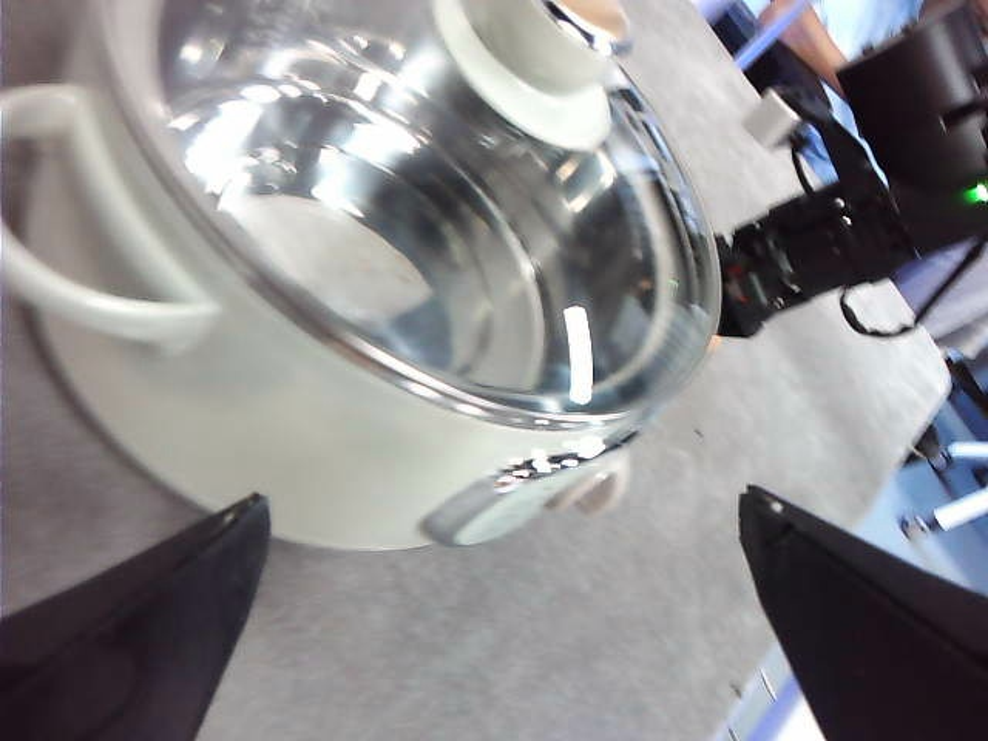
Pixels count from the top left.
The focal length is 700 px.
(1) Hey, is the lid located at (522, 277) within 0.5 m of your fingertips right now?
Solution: yes
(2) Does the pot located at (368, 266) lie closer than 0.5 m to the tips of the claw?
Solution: yes
